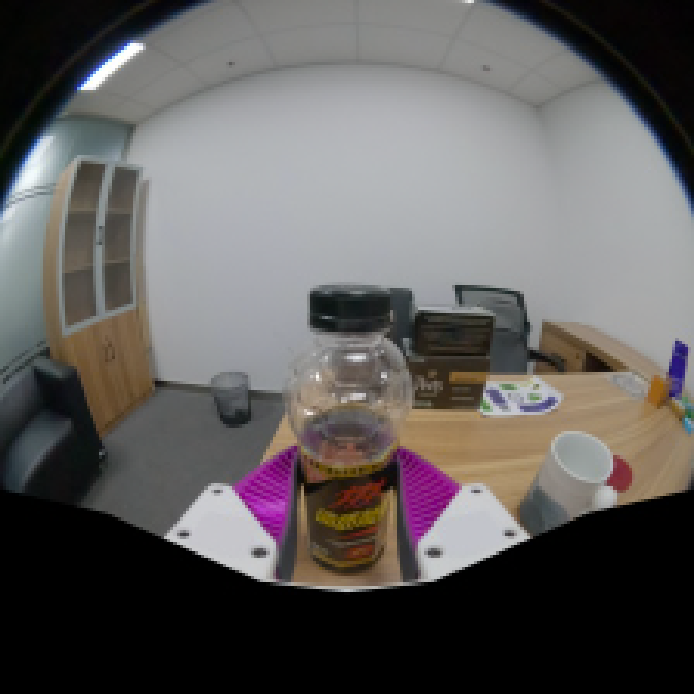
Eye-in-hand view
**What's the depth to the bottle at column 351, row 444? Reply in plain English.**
Along the camera's viewing axis, the bottle at column 351, row 444 is 10cm out.

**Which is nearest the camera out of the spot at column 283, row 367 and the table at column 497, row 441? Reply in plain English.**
Of the spot at column 283, row 367 and the table at column 497, row 441, the shallower in depth is the table at column 497, row 441.

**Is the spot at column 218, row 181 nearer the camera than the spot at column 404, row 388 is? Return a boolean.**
False

